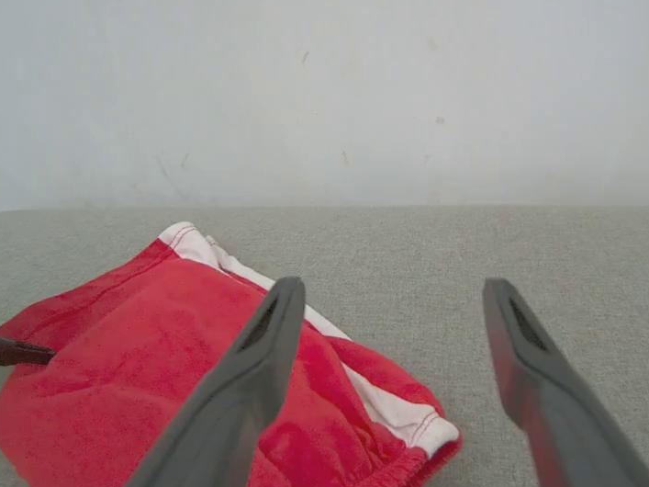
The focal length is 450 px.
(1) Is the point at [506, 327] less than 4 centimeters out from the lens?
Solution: nope
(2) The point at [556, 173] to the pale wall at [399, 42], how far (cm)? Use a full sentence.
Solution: The direct distance between the point at [556, 173] and the pale wall at [399, 42] works out to 24.9 centimeters.
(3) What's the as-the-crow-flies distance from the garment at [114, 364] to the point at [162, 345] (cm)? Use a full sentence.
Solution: The distance from the garment at [114, 364] to the point at [162, 345] is 2.7 centimeters.
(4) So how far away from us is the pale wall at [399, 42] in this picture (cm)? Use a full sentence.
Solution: The scene depth at the pale wall at [399, 42] is 48.6 centimeters.
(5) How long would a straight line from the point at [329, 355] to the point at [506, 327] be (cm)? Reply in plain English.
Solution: Straight-line distance, the point at [329, 355] to the point at [506, 327]: 16.8 centimeters.
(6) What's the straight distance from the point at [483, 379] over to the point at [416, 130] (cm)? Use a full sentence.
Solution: Going straight from the point at [483, 379] to the point at [416, 130] covers 36.0 centimeters.
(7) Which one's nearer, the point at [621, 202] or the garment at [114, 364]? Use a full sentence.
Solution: Of the point at [621, 202] and the garment at [114, 364], the shallower in depth is the garment at [114, 364].
